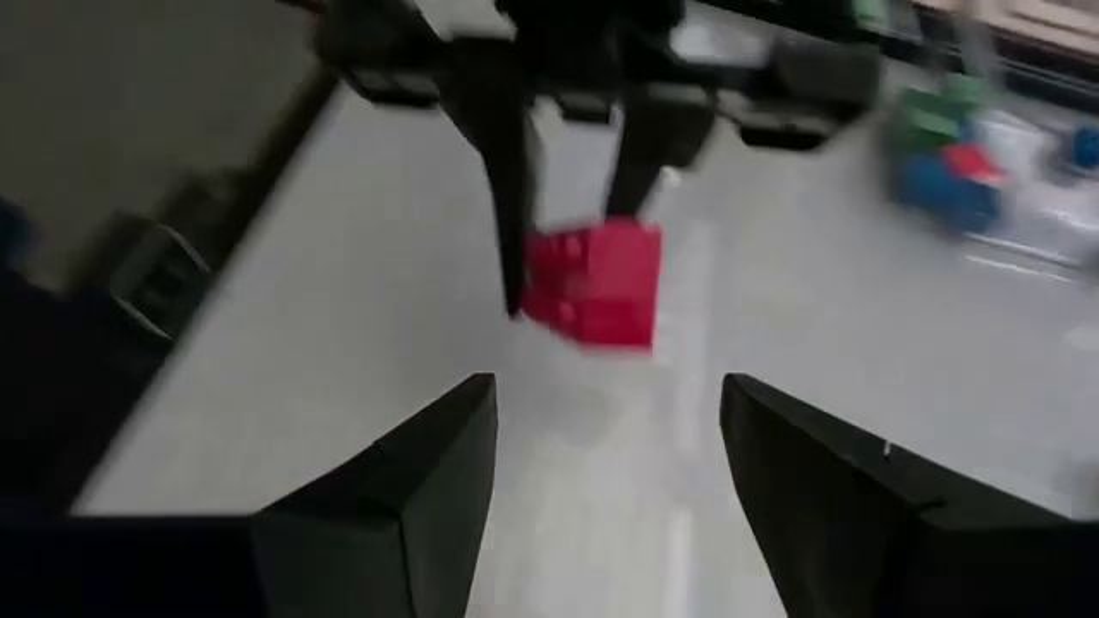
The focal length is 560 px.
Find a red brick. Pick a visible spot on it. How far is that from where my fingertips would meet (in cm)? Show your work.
Where the fingertips would meet: at (603, 406), depth ≈ 10.9 cm
Red brick: at (593, 284), depth ≈ 15.1 cm
Ahead = object depth − fingertip depth = 15.1 − 10.9 = 4.2 cm
Right of the fingertips ≈ 0.1 cm
Down from the fingertips ≈ -2.6 cm
Distance = √(ahead² + right² + down²) = √(4.2² + 0.1² + (-2.6)²) = 4.9 cm
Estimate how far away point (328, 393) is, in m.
0.29
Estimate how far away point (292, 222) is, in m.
0.34
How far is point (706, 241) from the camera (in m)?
0.39
